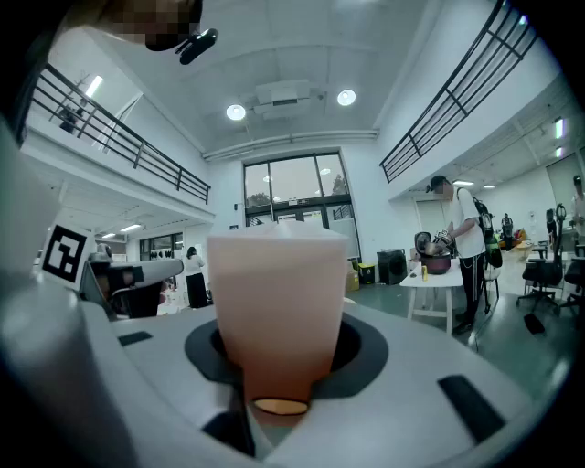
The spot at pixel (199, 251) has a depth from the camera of 11.6 feet.
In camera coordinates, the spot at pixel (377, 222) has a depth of 11.6 feet.
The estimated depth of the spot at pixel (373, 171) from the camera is 12.1 feet.
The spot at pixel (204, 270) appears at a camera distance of 11.1 feet.
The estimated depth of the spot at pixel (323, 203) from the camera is 12.9 feet.
